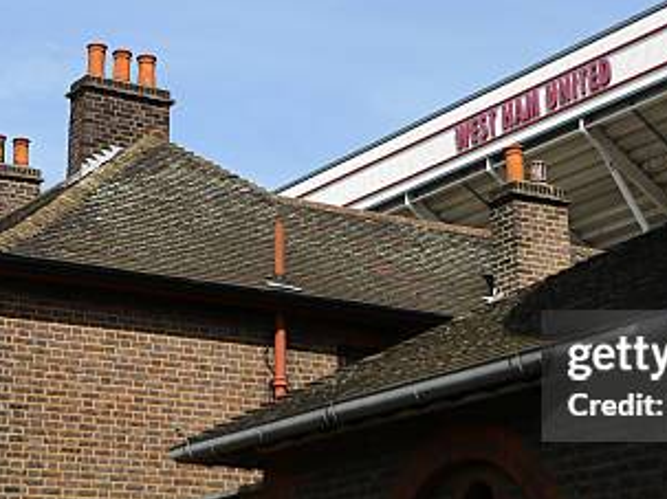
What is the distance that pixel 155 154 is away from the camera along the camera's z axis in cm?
2080

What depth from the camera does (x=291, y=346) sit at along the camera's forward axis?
60.4ft

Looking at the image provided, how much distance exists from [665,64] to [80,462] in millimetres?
14632

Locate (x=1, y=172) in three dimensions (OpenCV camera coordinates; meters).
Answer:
(-4.64, -1.08, 21.91)

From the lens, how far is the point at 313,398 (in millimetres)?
12234

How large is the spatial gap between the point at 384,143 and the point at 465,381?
85.1 feet

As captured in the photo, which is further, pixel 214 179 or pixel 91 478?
pixel 214 179

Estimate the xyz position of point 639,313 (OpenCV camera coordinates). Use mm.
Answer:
(2016, 421, 10102)

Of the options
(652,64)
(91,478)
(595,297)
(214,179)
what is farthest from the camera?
(652,64)

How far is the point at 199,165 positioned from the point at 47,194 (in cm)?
209

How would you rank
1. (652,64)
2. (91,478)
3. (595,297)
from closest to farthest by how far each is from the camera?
1. (595,297)
2. (91,478)
3. (652,64)

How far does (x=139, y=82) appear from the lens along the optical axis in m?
21.6

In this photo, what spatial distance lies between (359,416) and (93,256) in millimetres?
6872

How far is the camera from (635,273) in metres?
11.5

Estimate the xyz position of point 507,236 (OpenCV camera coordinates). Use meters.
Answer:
(2.07, -0.16, 18.36)

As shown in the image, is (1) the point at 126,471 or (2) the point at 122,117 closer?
(1) the point at 126,471

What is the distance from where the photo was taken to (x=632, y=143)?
29843 mm

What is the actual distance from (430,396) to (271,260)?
8.71 meters

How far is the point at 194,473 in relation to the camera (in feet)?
58.6

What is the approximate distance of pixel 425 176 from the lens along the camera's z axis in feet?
112

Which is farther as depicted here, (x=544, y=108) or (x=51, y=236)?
(x=544, y=108)

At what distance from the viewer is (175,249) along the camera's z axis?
18338 mm

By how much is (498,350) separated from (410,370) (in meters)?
1.04
